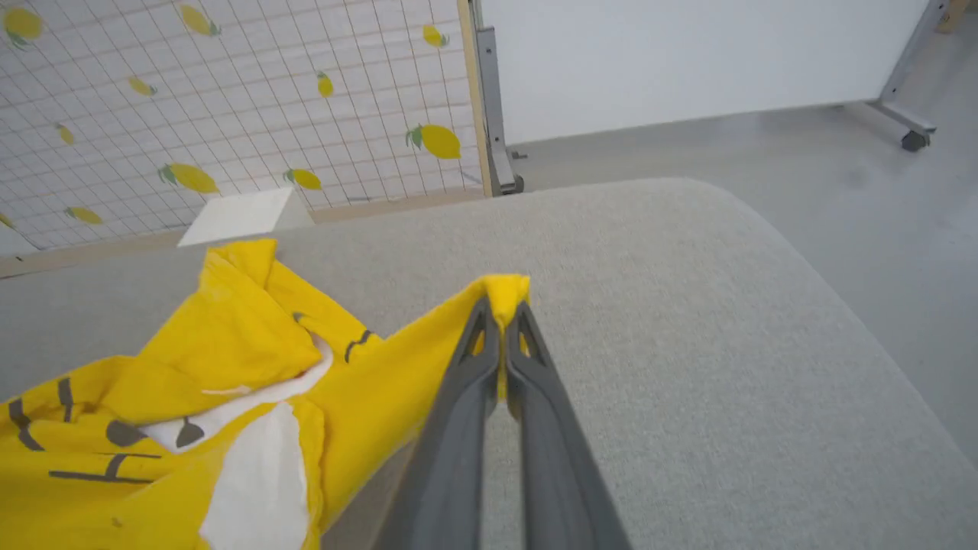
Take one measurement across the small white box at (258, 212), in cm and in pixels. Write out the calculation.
Real span: about 25.0 cm
Edges: (192, 223), (303, 205)
Apparent span = sqrt((303 - 192)^2 + (223 - 205)^2) = 112 px
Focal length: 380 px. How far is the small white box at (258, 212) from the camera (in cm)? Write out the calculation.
Distance = focal length * real span / apparent span = 380 * 25.0 / 112 = 84.8 cm
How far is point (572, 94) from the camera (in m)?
0.99
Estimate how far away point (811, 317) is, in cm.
29.6
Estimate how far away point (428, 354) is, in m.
0.13
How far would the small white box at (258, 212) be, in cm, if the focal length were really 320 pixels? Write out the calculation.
Distance = focal length * real span / apparent span = 320 * 25.0 / 112 = 71.4 cm
